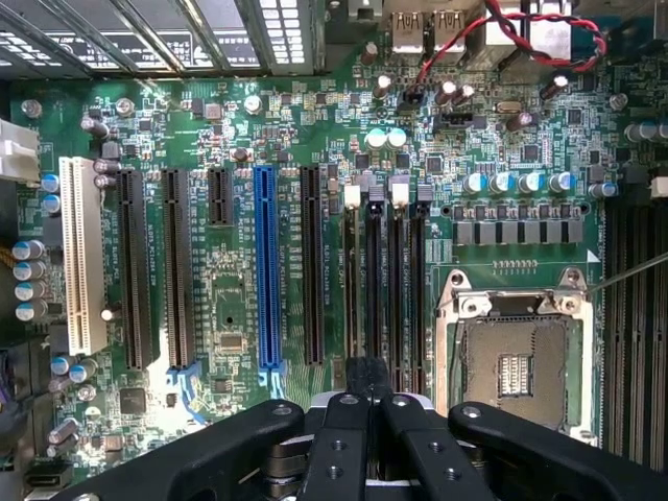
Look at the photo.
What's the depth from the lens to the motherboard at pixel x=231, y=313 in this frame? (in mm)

195

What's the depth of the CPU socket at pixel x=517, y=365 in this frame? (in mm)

198

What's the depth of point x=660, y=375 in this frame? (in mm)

200

